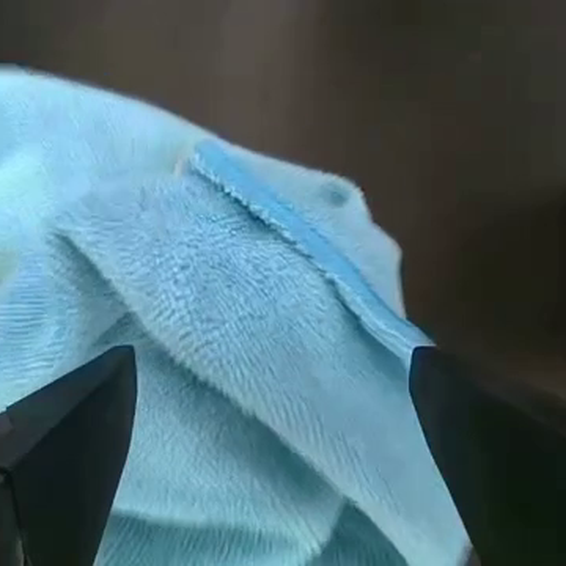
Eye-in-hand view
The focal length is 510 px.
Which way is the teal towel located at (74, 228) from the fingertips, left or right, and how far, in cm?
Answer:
Left by 5.3 cm.
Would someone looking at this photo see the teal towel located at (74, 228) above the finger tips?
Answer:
Yes.
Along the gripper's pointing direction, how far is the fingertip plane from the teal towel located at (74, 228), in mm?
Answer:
Approximately 37 mm.
